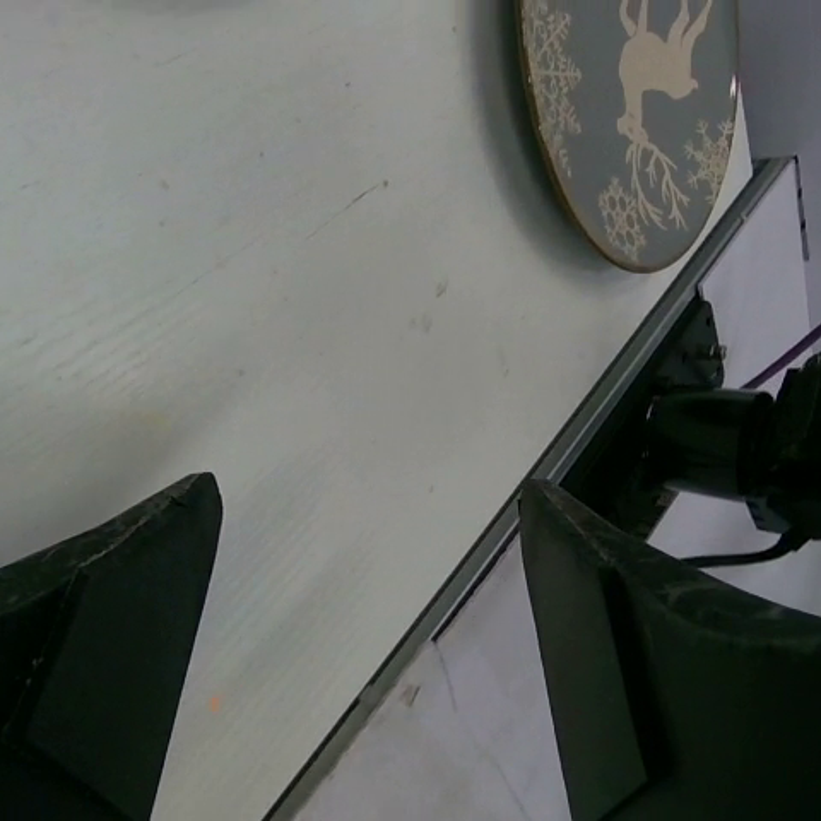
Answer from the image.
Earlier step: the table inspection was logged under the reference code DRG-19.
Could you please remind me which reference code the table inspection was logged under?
The table inspection was logged under the reference code DRG-19.
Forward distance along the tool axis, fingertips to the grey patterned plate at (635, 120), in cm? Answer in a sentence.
The along-axis distance from the fingertips to the grey patterned plate at (635, 120) works out to 26.4 cm.
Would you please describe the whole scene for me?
Two dark gripper fingers reach in from the lower corners over a pale, slightly scuffed tabletop. A round grey decorated item rests near the top right, close to the table's edge. Beyond the edge there is some black equipment with a cable, above a pale, marked surface.
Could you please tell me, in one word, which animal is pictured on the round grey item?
Deer
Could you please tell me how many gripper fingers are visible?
There are two gripper fingers visible.
